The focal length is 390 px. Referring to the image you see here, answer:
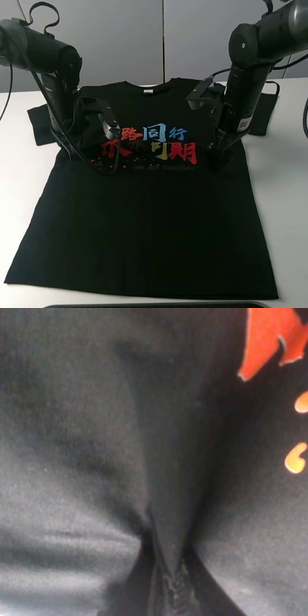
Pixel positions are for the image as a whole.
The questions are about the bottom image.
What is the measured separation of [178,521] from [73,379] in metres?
0.051

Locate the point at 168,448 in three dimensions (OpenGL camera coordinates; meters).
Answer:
(0.004, 0.004, -0.103)

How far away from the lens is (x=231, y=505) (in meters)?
0.113

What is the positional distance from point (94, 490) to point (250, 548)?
0.051 meters

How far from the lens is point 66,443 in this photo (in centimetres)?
10.4

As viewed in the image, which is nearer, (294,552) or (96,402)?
(96,402)

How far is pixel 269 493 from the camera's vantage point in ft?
0.366

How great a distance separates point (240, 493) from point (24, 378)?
0.065 meters

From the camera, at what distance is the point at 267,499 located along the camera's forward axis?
11.3cm

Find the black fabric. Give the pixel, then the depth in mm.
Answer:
[68,469], 108 mm

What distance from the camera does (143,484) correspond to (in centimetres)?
11.1

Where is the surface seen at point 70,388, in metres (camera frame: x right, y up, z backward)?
(-0.020, 0.018, -0.095)

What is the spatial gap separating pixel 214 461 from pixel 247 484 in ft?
0.043

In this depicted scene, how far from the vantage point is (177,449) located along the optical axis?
0.338ft

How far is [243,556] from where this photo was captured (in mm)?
124

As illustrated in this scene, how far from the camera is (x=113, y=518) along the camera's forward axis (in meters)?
0.120
